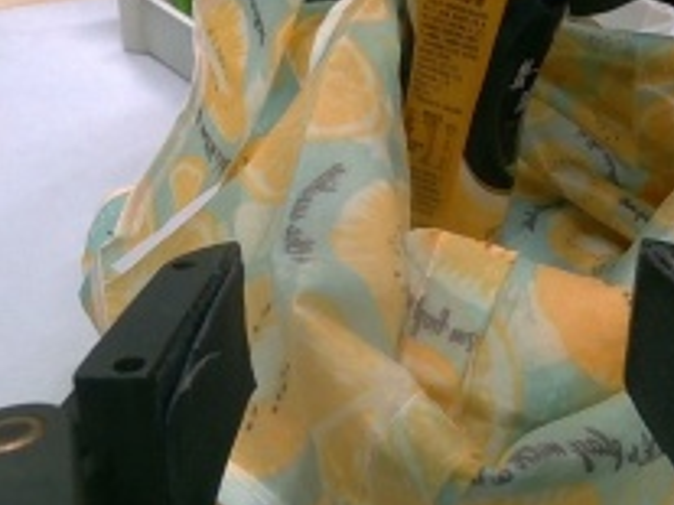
Work out whether pixel (291,503) or pixel (535,154) is the more distant one.
Pixel (535,154).

What distance separates pixel (535,154) from pixel (581,53)?
4.6 cm.

By how much does the camera's distance to pixel (639,141) exceed its distance to pixel (183,369)?
19.5 cm.

